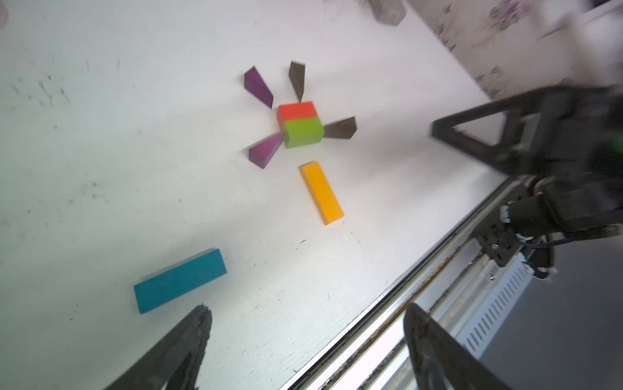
Q: How far is the blue bar at column 179, row 281 from where the picture was taken?
A: about 244 millimetres
Q: What is the distance between the camera and the spot at column 464, row 297?
A: about 343 millimetres
Q: Distance from camera to the spot at column 212, row 101 minus distance to the spot at column 215, row 292: what is it?
A: about 90 millimetres
Q: Let me know the depth of the spot at column 328, row 224.
A: about 327 millimetres
Q: is the camera less than 200 millimetres away from the spot at column 456, row 301
Return a boolean.
A: false
